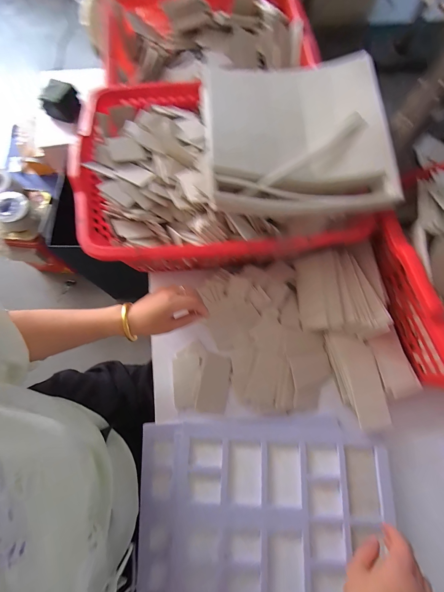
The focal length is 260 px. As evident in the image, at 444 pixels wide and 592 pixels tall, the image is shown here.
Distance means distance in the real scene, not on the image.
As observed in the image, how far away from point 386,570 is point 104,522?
339 mm

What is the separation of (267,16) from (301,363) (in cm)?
81.5

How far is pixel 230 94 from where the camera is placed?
453 millimetres

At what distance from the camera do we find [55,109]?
1.040 meters

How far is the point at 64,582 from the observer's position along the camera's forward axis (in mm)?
219

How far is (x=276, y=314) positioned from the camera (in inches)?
19.33

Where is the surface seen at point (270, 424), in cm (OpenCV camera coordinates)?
(8.5, 22.6, 45.0)

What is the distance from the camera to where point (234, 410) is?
1.519 feet

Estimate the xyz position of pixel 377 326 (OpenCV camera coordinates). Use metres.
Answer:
(0.266, 0.052, 0.439)

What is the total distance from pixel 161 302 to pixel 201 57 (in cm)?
62.8

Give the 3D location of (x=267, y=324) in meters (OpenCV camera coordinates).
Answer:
(0.084, 0.053, 0.476)

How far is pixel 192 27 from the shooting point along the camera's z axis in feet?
2.022

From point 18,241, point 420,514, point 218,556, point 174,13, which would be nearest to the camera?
point 218,556

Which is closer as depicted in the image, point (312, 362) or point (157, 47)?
point (312, 362)

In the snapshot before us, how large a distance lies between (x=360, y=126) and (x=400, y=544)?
57.7 cm

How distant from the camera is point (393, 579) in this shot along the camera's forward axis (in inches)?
11.44

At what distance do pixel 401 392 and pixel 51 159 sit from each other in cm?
161.8

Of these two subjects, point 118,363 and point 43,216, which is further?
point 43,216

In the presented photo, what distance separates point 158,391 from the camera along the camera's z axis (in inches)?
19.32

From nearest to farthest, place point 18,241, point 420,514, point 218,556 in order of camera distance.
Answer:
point 218,556 < point 420,514 < point 18,241

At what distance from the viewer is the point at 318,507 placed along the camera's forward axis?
408 mm

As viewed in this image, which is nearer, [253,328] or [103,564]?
[103,564]

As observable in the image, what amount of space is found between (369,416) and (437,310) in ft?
0.686
